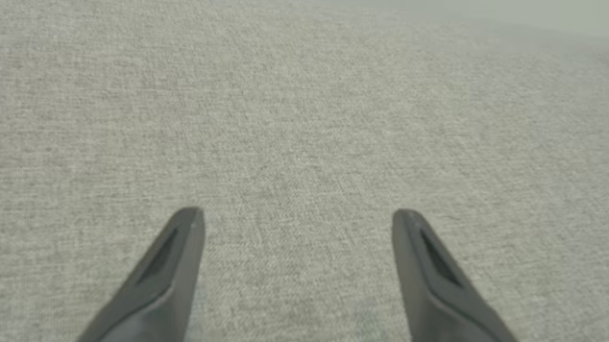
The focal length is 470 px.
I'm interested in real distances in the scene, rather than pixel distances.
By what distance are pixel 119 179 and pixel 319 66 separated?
0.118m

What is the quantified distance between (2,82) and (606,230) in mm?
227

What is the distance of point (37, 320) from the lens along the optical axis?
99mm

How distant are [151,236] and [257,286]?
3.2cm

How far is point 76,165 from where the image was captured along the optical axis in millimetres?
135

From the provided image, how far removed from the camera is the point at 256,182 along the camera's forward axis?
0.491ft

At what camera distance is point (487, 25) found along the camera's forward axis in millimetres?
367

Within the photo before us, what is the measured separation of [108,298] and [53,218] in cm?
2.9

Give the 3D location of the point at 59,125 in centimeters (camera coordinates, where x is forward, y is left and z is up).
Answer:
(14.6, 7.8, 1.5)

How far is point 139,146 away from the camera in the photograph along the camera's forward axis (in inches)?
5.84

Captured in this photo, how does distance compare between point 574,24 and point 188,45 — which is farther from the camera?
point 574,24

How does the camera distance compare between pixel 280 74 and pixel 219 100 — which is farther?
pixel 280 74

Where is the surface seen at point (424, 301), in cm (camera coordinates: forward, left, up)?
(8.0, -2.1, -2.2)

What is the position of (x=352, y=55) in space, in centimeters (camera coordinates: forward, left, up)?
(24.4, -2.5, 6.0)

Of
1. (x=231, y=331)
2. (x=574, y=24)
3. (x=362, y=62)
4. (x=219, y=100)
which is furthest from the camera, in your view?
(x=574, y=24)

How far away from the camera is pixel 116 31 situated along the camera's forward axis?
0.202 meters

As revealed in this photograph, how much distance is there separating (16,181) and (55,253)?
2.8 cm

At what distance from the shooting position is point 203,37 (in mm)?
218

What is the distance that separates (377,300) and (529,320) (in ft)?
0.157

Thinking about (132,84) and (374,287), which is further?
(132,84)

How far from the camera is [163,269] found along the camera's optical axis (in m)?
0.082

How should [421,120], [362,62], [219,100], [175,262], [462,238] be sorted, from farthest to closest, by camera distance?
[362,62] → [421,120] → [219,100] → [462,238] → [175,262]

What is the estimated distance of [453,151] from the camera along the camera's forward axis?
19.3cm
